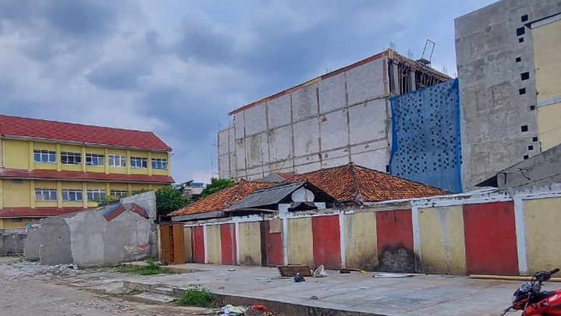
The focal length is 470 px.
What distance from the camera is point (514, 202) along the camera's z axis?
1143 cm

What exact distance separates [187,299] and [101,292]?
414 cm

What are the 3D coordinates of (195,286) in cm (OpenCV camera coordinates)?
(-227, 341, 1208)

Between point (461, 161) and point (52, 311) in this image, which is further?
point (461, 161)

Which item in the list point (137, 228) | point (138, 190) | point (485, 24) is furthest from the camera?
point (138, 190)

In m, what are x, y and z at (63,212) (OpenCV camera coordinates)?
(-19.02, 4.85, 39.97)

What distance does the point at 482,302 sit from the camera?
820 centimetres

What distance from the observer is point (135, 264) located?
21905 mm

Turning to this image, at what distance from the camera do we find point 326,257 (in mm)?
15182

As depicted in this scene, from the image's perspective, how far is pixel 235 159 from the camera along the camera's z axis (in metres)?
48.4

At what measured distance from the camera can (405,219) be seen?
1337 centimetres

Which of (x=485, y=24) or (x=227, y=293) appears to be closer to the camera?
(x=227, y=293)

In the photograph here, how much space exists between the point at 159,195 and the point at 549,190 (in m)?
23.8

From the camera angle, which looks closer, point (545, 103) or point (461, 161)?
point (545, 103)

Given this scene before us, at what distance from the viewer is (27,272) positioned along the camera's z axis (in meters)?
20.3

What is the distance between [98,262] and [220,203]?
662 centimetres

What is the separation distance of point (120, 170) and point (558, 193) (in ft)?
132

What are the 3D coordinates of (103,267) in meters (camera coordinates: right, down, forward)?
(-8.35, 5.18, 21.38)

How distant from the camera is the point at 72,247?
21.4 metres

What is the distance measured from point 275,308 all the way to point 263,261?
339 inches

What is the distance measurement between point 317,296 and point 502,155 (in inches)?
869

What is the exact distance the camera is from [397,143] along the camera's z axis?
34.0 metres

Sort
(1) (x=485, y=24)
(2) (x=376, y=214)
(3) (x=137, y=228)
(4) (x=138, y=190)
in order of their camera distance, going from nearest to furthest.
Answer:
1. (2) (x=376, y=214)
2. (3) (x=137, y=228)
3. (1) (x=485, y=24)
4. (4) (x=138, y=190)
